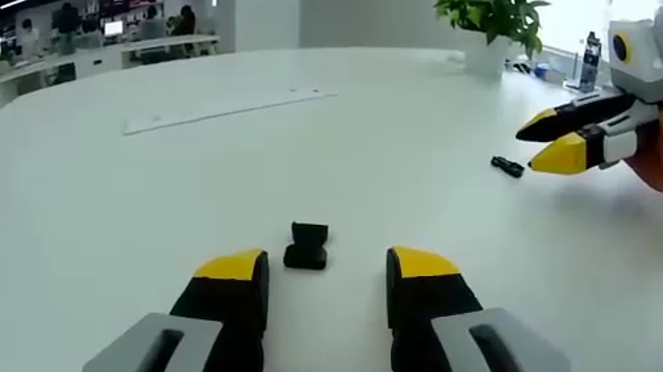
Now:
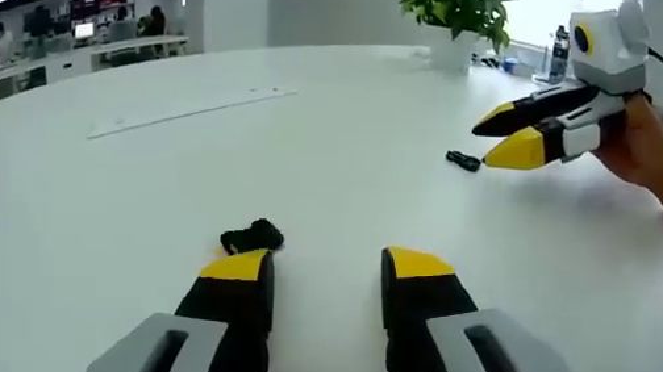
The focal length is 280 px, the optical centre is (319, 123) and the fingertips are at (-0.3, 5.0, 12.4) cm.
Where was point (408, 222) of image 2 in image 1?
[443, 226]
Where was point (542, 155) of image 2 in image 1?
[584, 161]
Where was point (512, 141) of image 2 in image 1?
[556, 146]
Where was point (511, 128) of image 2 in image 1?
[554, 133]
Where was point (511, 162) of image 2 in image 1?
[555, 167]
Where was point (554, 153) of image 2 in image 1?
[594, 159]
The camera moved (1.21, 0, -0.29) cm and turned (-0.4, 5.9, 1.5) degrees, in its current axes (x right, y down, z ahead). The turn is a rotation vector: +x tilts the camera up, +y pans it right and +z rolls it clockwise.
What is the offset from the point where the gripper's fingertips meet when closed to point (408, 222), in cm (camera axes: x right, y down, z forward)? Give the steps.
Same point in image 1: (443, 226)
Lens distortion: too large to triangulate
Estimated depth ≈ 15.3 cm
Right of the camera ≈ 5.3 cm
Down from the camera ≈ 5.9 cm
Offset = (right, down, depth) − fingertips = (5.3, 5.9, 15.3) − (-0.3, 5.0, 12.4) = (5.6, 0.9, 2.9) cm
Is that point where the fingertips would close? no
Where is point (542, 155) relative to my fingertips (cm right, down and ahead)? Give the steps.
Same point in image 1: (584, 161)
Lens distortion: too large to triangulate
Estimated depth ≈ 15.3 cm
Right of the camera ≈ 16.1 cm
Down from the camera ≈ 2.3 cm
Offset = (right, down, depth) − fingertips = (16.1, 2.3, 15.3) − (-0.3, 5.0, 12.4) = (16.4, -2.7, 2.9) cm
Is that point where the fingertips would close? no
